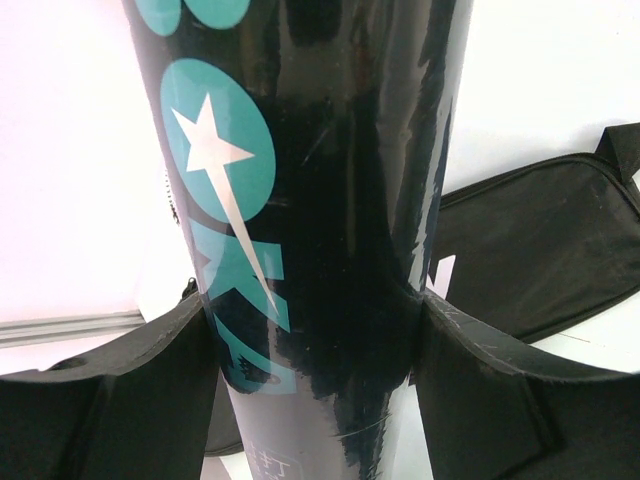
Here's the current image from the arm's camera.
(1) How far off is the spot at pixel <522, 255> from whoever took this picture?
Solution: Around 254 millimetres.
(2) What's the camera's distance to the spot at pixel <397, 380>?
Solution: Around 117 millimetres.
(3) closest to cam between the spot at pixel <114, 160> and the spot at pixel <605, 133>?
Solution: The spot at pixel <605, 133>.
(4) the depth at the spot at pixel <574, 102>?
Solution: Around 248 millimetres.
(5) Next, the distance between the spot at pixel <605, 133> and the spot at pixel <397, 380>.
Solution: Around 209 millimetres.
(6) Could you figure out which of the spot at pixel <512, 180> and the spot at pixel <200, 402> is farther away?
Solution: The spot at pixel <512, 180>.
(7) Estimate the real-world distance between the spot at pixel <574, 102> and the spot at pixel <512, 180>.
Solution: Around 61 millimetres.
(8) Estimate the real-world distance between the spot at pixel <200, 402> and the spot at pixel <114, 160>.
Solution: Around 649 millimetres.
